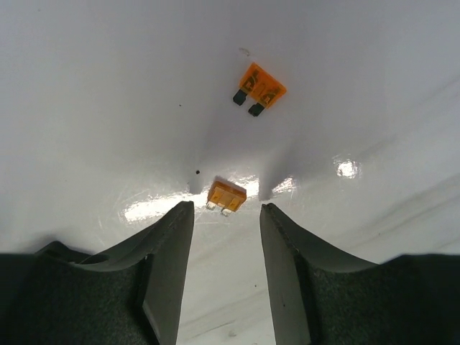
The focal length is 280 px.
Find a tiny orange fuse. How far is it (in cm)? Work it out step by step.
Location: (226, 194)
Edge pixels: (209, 190), (241, 205)
Size in pixels = √((241 - 209)² + (205 - 190)²) = 35 px
Real size ≈ 2.0 cm
Depth = focal length · real size / size in pixels = 280 · 2.0 / 35 = 16.0 cm
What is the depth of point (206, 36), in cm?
11.7
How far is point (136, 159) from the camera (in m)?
0.15
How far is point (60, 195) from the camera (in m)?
0.16
